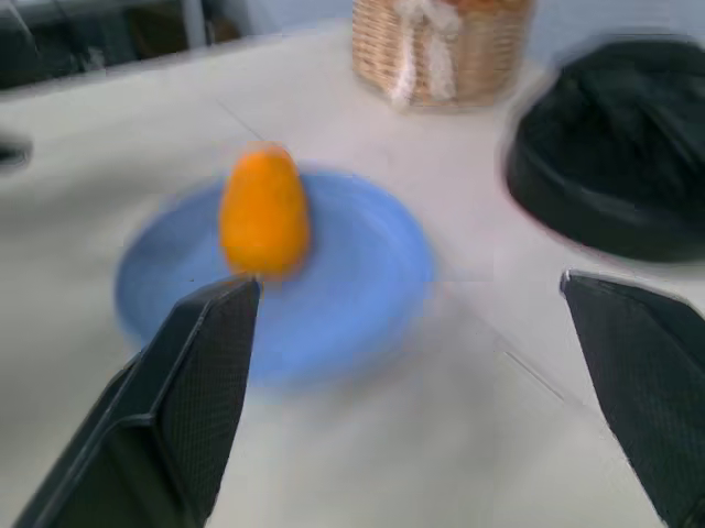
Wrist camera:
How wide does the fruit measure? Measure in cm. A rough figure will do. Write numbers in words. Answer: Five centimetres
